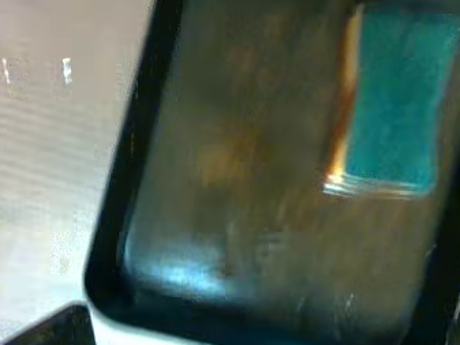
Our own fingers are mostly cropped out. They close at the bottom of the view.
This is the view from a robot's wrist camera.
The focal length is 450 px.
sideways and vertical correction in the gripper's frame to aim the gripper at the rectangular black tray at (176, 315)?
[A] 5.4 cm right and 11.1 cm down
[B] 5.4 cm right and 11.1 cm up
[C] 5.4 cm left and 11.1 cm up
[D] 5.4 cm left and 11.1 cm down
[D]
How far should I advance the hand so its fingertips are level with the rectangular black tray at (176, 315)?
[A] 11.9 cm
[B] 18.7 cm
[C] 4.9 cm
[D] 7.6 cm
[A]
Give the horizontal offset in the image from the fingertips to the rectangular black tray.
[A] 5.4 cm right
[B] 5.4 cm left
[B]
